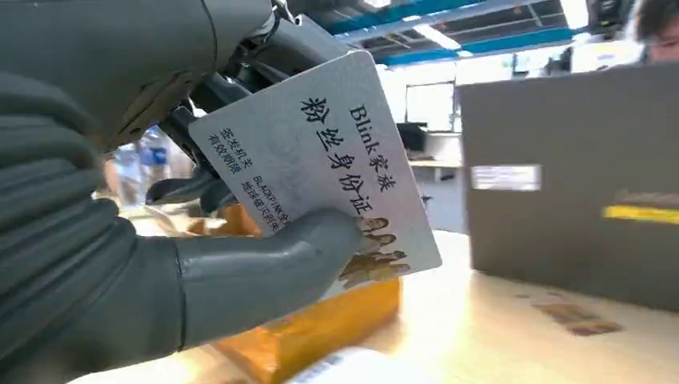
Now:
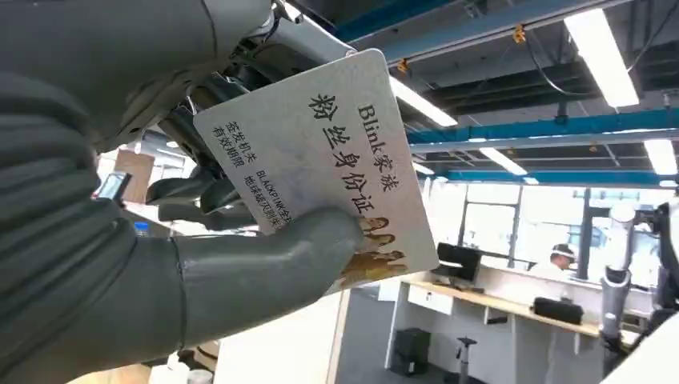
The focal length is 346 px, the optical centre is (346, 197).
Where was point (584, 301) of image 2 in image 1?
hidden
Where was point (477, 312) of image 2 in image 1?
[429, 173]
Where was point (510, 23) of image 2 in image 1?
out of view
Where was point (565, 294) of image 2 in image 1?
hidden
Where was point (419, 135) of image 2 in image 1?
[353, 22]
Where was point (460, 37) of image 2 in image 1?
out of view
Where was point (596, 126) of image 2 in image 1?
out of view
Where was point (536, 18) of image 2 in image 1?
out of view
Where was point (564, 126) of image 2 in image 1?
out of view
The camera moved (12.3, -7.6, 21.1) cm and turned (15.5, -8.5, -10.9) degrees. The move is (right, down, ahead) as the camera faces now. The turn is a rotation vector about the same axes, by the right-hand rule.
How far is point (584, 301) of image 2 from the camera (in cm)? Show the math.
Match in image 1: hidden, so can't triangulate
Depth ≈ 203.5 cm
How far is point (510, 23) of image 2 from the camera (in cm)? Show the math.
Match in image 1: out of view, so can't triangulate
Depth ≈ 215.6 cm
